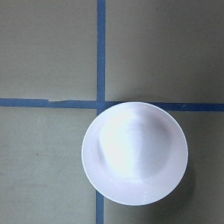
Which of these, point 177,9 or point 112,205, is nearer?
point 177,9

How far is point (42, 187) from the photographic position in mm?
452

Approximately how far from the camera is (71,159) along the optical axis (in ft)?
1.457

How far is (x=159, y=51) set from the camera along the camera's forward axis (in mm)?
417

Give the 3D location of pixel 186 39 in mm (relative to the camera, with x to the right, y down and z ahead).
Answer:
(87, -85, 413)

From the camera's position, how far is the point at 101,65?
42.6 cm

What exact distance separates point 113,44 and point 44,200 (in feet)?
0.705

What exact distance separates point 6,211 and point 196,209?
9.60 inches

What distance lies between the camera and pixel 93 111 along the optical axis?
1.423ft

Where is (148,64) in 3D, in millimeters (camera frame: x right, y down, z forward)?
(44, -57, 420)

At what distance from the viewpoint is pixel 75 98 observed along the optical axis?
0.434 m

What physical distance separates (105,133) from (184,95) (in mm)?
106

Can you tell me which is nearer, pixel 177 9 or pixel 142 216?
pixel 177 9

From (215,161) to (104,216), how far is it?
158 millimetres

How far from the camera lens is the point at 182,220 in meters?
0.440

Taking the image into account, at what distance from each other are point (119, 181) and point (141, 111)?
3.59 inches

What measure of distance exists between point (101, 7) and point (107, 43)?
0.040 metres

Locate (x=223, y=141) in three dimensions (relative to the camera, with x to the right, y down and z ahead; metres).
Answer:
(0.137, 0.036, 0.423)

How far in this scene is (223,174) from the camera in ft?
1.404

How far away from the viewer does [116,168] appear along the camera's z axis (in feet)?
1.433
